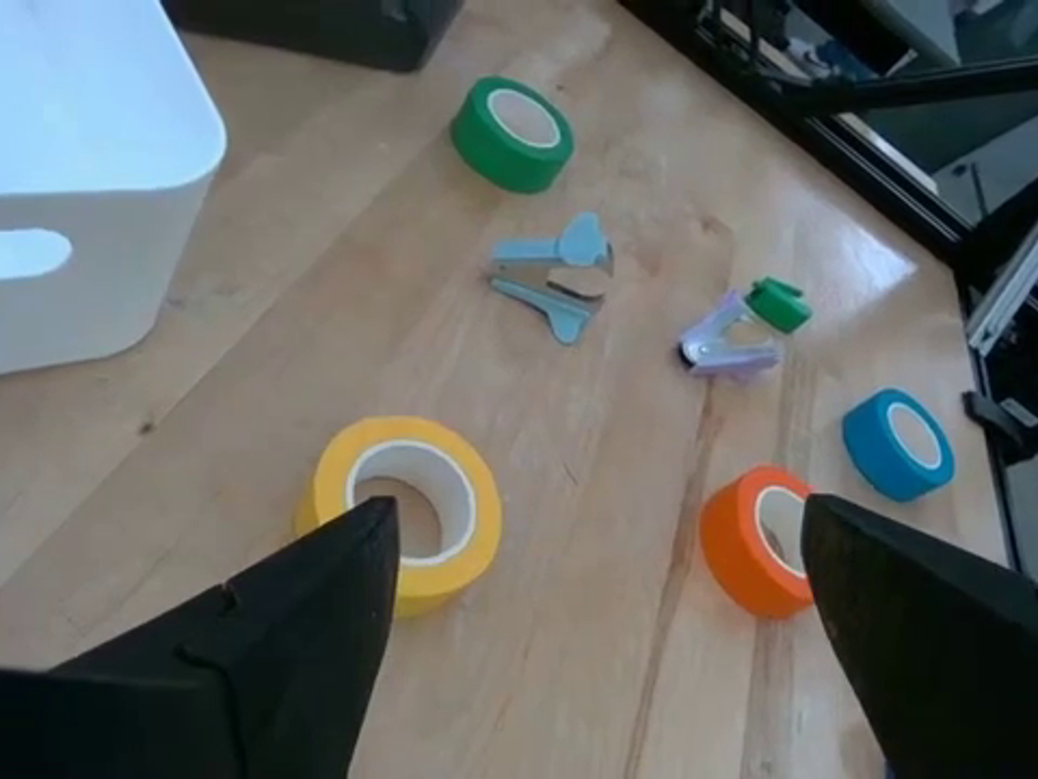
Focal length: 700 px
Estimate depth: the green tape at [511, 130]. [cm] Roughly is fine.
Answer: 36 cm.
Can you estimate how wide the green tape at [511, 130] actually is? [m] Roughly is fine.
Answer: 0.06 m.
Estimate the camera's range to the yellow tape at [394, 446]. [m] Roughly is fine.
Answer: 0.23 m.
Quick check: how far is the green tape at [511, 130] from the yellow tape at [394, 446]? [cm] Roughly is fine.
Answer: 21 cm.
